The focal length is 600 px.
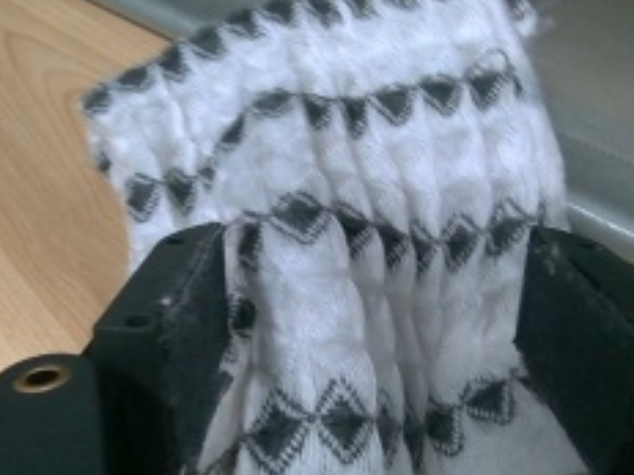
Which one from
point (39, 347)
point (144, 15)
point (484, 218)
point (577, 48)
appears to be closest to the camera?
point (484, 218)

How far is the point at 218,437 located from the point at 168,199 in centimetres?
4.5

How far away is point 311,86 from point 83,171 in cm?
9.9

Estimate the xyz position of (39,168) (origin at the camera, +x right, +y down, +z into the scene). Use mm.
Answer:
(-82, -20, 178)

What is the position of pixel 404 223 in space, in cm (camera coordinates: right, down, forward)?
(1.4, -0.2, 9.8)

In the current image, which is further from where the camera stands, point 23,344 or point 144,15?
point 144,15

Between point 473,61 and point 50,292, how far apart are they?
0.378 ft

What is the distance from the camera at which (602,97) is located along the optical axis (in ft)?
0.570

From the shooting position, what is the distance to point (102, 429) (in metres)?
0.061

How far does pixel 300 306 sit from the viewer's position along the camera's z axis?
90 mm

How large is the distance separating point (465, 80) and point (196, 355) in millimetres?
69

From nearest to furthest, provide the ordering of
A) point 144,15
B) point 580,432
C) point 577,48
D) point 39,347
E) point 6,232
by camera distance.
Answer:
point 580,432
point 39,347
point 6,232
point 577,48
point 144,15

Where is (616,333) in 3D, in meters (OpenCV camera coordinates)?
(0.036, 0.012, 0.071)

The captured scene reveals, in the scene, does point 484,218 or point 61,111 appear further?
point 61,111

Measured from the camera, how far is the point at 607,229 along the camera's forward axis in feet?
0.484

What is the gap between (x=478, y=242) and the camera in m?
0.100

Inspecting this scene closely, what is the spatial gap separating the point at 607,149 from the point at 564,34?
5.0 cm

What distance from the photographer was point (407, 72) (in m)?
0.108

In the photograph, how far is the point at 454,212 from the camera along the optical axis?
3.94 inches

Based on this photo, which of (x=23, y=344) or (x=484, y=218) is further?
(x=23, y=344)

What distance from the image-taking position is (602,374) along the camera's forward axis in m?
0.072

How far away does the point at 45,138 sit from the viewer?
185mm
